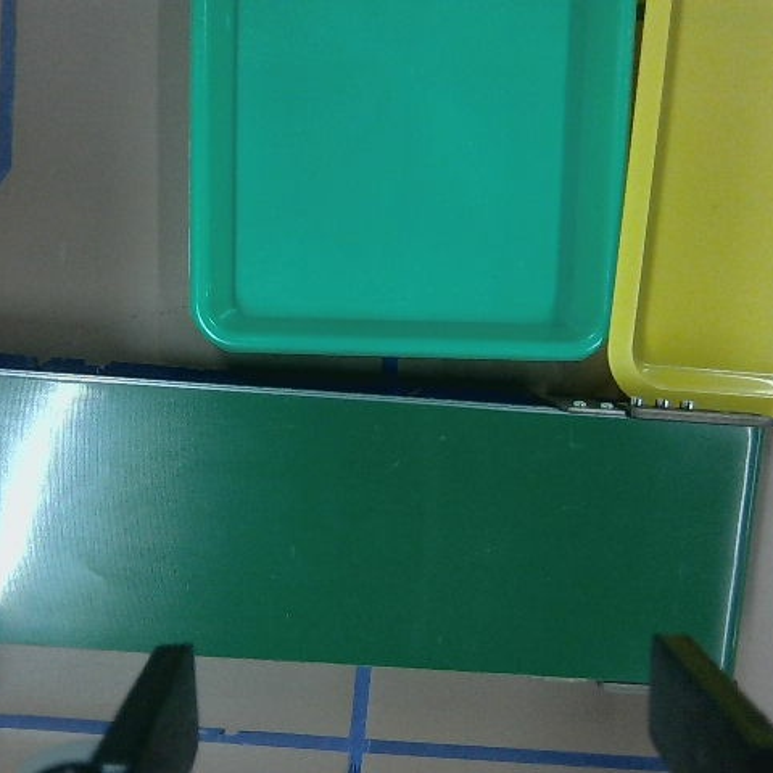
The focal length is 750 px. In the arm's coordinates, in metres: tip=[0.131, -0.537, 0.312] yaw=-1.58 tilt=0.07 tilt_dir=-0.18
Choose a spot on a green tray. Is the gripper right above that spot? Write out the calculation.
Green tray: pixel (408, 161)
Spot straight below the gripper: (381, 472)
Gap right in the picture ~ 0.022 m
Gap up in the picture ~ 0.180 m
Picture right, in the arm's axes = (cos(yaw), sin(yaw)) = (cos(-1.58), sin(-1.58)) = (-0.009, -1.000)
Picture up, in the arm's axes = (-sin(yaw), cos(yaw)) = (1.000, -0.009)
Move = gap right * picture right + gap up * picture up = 0.022 * (-0.009, -1.000) + 0.180 * (1.000, -0.009) = (0.180, -0.024) m
Goal = tip + move = (0.131, -0.537) + (0.180, -0.024) = (0.311, -0.561) m
Length of the move = sqrt(0.180**2 + (-0.024)**2) = 0.182 m
Lined up (within 0.02 m)? 0.182 >= 0.02, so no
